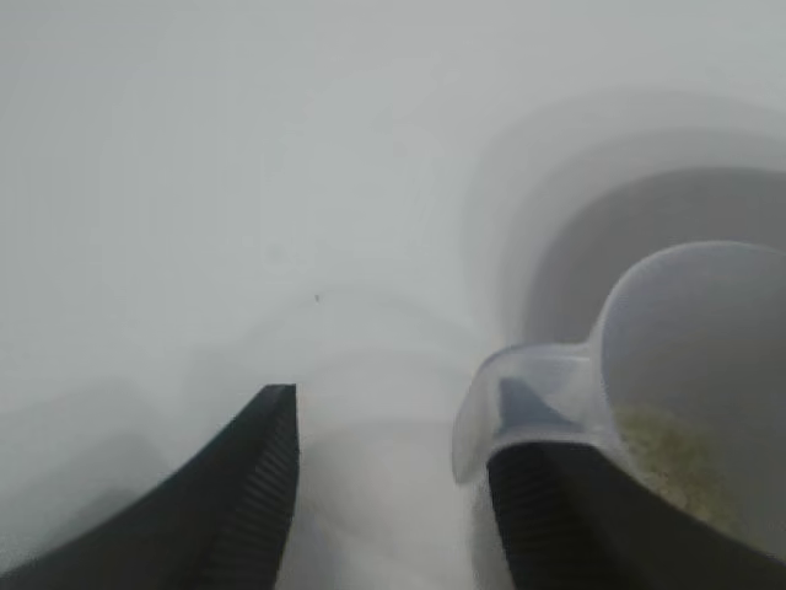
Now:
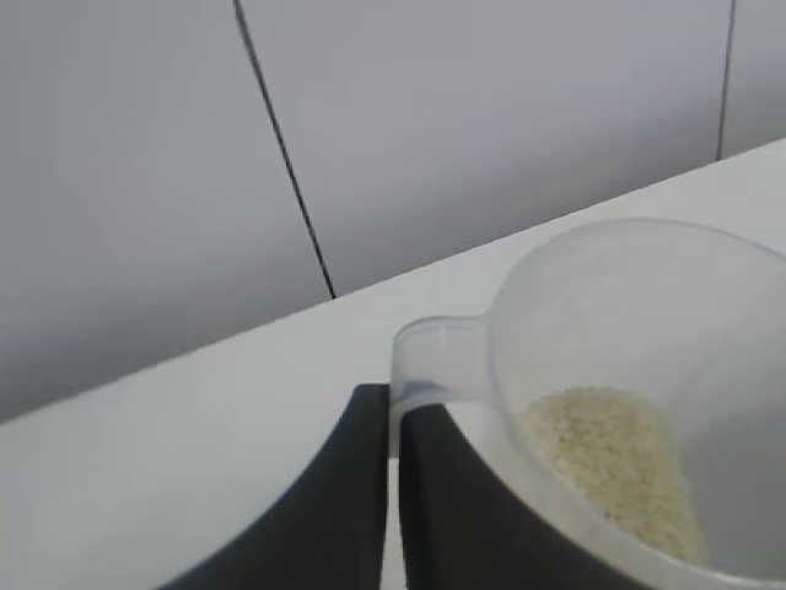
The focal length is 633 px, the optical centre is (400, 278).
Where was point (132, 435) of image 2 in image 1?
out of view
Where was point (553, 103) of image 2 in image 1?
out of view
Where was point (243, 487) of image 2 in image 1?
[74, 122]
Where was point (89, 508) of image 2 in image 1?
out of view
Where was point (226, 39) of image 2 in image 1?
out of view
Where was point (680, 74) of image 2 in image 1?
out of view
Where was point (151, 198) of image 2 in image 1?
out of view
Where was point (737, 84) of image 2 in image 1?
out of view
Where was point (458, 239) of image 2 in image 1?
out of view
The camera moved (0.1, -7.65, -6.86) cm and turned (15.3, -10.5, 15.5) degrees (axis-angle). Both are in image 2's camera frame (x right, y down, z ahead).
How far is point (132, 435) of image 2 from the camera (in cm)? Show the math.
In image 1: out of view, so can't triangulate
Depth by eye: about 42.1 cm
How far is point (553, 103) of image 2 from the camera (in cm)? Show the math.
In image 1: out of view, so can't triangulate
Depth by eye: about 55.5 cm
